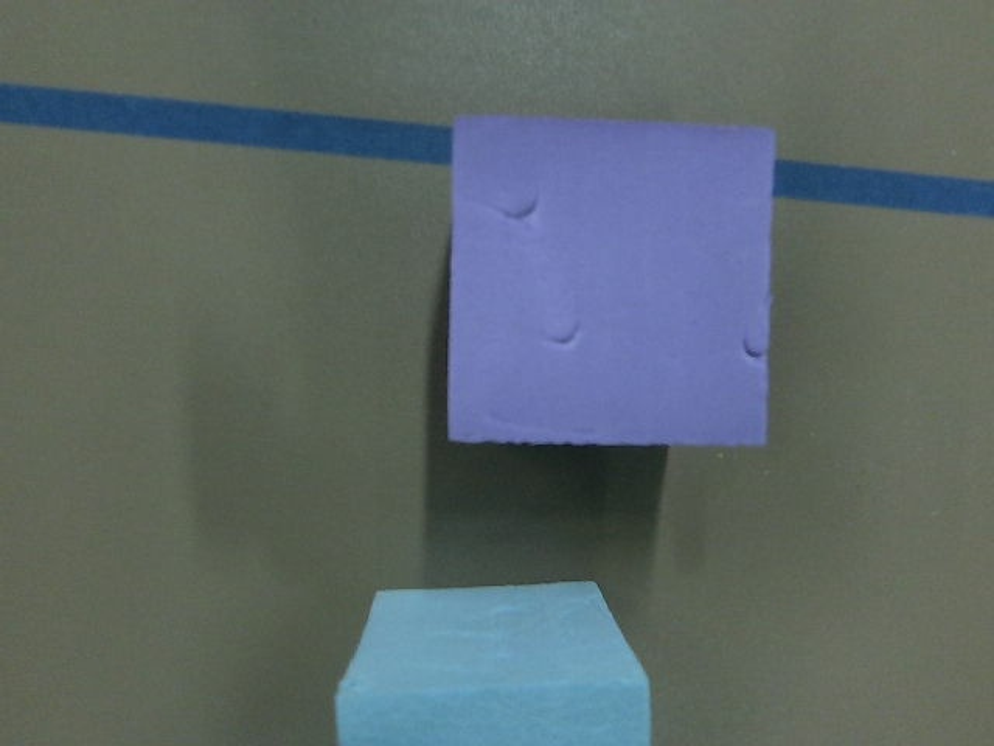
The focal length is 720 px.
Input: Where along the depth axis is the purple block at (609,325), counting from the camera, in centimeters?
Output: roughly 16.0 centimeters
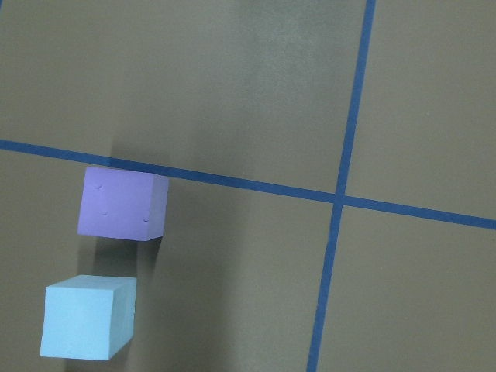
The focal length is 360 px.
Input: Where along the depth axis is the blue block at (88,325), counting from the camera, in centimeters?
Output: roughly 30.4 centimeters
